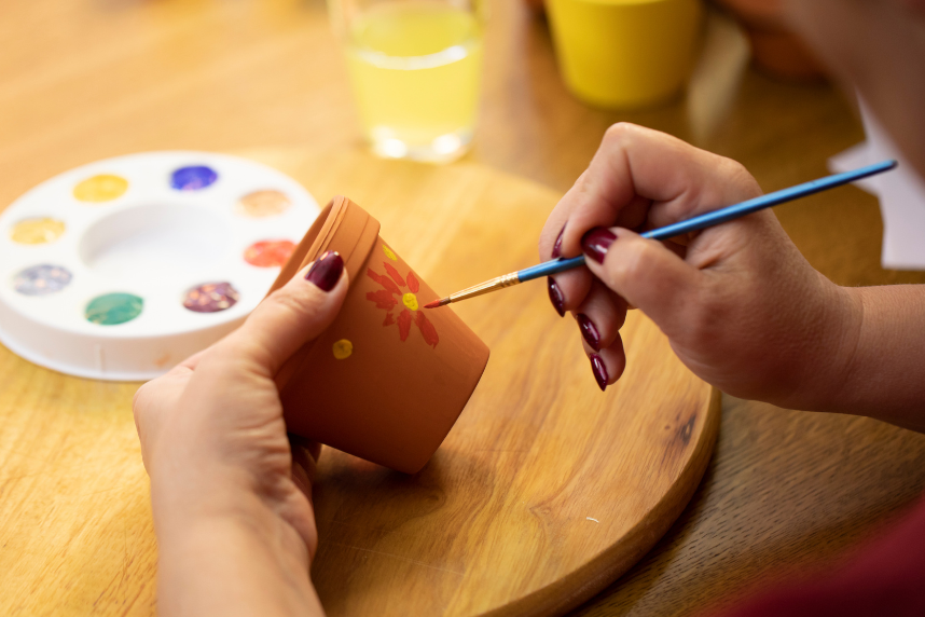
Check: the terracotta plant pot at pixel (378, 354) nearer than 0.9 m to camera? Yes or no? Yes.
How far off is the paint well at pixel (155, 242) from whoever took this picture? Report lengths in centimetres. Looks like 54.8 cm.
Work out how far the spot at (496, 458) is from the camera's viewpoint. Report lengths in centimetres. Roughly 44.5 cm from the viewpoint.
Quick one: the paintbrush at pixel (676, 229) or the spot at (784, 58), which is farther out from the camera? I'd go with the spot at (784, 58).
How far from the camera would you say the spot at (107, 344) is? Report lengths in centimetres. Estimated at 47.9 cm.
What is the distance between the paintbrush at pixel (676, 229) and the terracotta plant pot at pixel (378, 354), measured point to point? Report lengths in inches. Close to 4.1 in.
